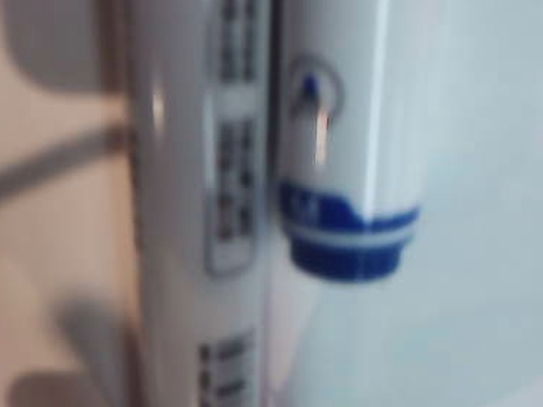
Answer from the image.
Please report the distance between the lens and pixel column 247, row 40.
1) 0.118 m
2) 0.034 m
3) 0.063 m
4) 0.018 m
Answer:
3)
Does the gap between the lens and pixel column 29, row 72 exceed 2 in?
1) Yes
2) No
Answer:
1)
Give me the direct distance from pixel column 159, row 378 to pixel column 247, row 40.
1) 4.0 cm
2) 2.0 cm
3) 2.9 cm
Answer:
1)
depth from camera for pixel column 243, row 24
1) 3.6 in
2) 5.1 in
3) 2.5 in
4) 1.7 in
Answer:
3)
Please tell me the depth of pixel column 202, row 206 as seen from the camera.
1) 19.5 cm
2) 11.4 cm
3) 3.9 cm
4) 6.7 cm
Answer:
4)
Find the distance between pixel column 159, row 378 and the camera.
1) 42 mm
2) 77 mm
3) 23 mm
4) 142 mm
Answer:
2)
